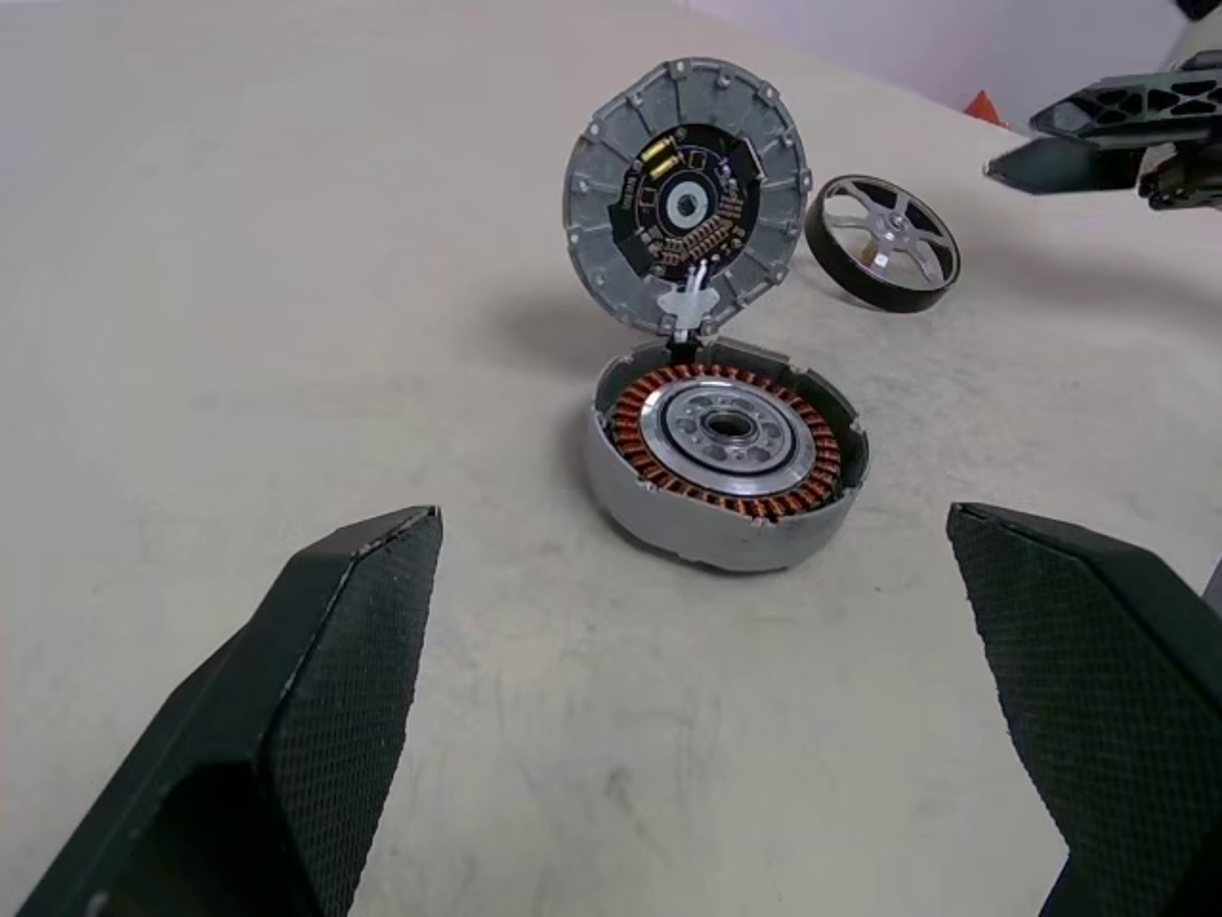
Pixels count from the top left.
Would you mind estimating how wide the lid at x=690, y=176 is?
7.9 cm
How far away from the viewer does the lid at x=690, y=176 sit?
23.2 cm
